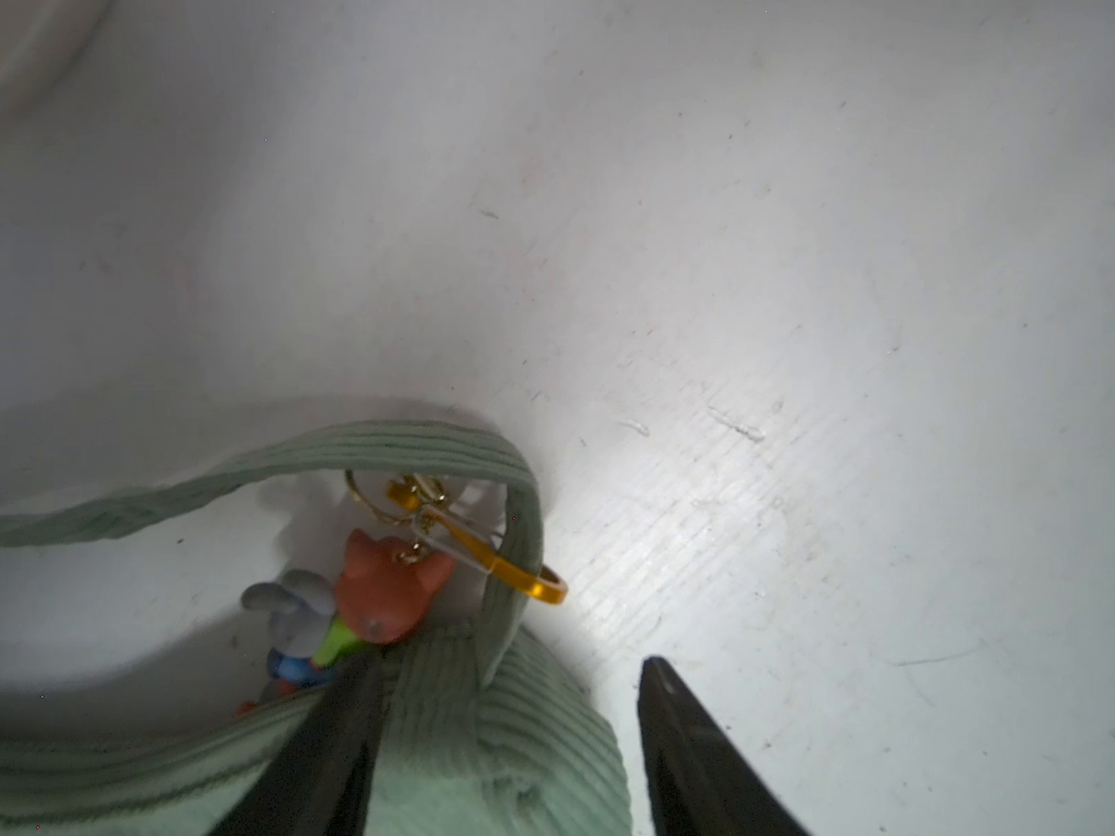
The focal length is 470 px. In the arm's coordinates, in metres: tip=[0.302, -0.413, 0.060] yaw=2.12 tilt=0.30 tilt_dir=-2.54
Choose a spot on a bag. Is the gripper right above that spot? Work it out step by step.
Bag: pixel (467, 730)
Going straight down, the gripper lands at: (516, 561)
Gap right in the picture ≈ -0.010 m
Gap up in the picture ≈ -0.018 m
Picture right, in the arm's axes = (cos(yaw), sin(yaw)) = (cos(2.12), sin(2.12)) = (-0.522, 0.853)
Picture up, in the arm's axes = (-sin(yaw), cos(yaw)) = (-0.853, -0.522)
Move = gap right · picture right + gap up · picture up = -0.010 · (-0.522, 0.853) + (-0.018) · (-0.853, -0.522) = (0.021, 0.001) m
Target = tip + move = (0.302, -0.413) + (0.021, 0.001) = (0.323, -0.412) m
Length of the move = √(0.021² + 0.001²) = 0.021 m
Lined up (within 0.02 m)? 0.021 ≥ 0.02, so no
